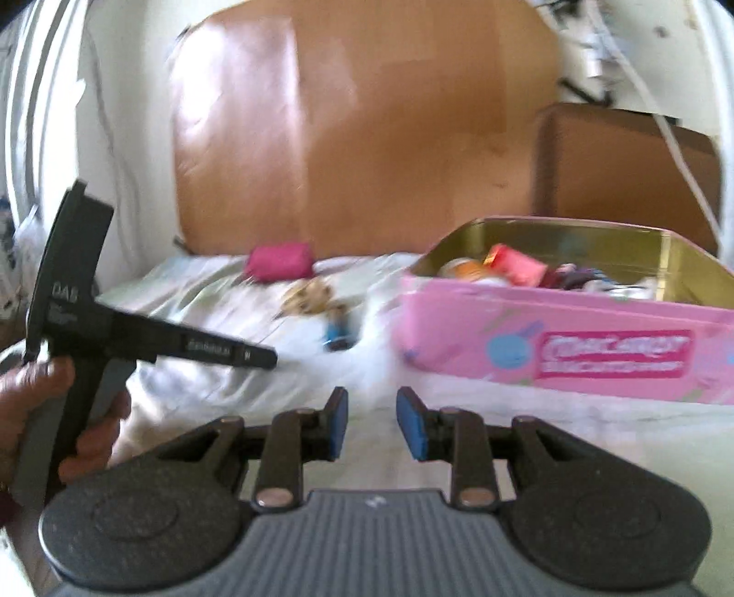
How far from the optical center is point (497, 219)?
17.44 inches

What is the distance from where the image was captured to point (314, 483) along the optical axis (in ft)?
0.484

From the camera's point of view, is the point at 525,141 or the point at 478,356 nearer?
the point at 478,356

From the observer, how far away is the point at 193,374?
0.243 metres

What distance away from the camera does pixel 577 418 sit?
0.530ft

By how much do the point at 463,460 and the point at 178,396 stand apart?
8.74 inches

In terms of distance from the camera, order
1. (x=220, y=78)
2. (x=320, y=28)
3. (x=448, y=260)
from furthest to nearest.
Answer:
(x=220, y=78) → (x=320, y=28) → (x=448, y=260)

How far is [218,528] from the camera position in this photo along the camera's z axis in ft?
0.144

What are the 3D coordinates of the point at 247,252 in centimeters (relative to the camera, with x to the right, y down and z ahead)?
(-25.0, -12.3, 62.3)

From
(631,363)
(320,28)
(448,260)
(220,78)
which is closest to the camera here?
(631,363)

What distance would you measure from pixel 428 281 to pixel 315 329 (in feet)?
0.462

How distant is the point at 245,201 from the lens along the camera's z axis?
1.886ft

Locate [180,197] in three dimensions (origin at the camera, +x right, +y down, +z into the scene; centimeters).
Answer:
(-41.8, -25.4, 61.4)

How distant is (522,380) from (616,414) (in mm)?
68

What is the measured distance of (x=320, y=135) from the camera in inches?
19.04

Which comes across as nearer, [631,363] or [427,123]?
[631,363]

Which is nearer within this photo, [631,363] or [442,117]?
[631,363]

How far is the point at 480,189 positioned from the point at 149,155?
0.722 meters

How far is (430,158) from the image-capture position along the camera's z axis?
0.462 metres

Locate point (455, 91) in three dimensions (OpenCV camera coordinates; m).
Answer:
(0.115, -0.321, 0.401)

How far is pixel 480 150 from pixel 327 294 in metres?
0.308

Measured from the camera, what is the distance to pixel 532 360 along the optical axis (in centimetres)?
19.6

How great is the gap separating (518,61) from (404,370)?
17.95 inches
